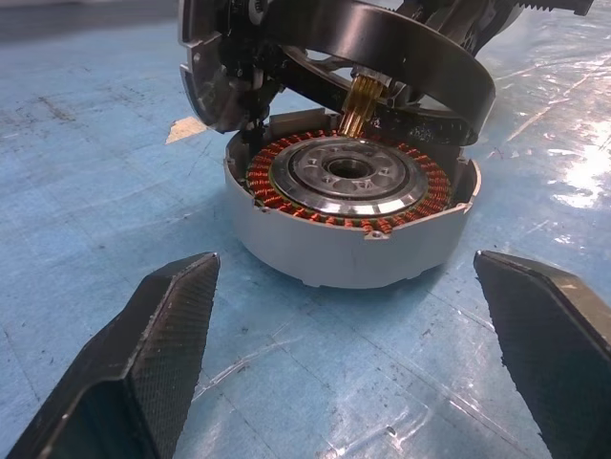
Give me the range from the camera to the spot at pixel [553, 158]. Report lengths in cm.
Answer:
Approximately 21.4cm.
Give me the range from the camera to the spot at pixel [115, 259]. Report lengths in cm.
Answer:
Approximately 14.1cm.
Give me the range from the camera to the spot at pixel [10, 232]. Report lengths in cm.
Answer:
Approximately 15.1cm.
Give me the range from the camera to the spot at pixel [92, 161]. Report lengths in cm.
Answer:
Approximately 19.9cm.
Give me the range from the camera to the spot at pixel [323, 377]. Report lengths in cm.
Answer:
Approximately 10.8cm.
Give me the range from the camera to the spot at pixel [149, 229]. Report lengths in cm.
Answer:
Approximately 15.7cm.
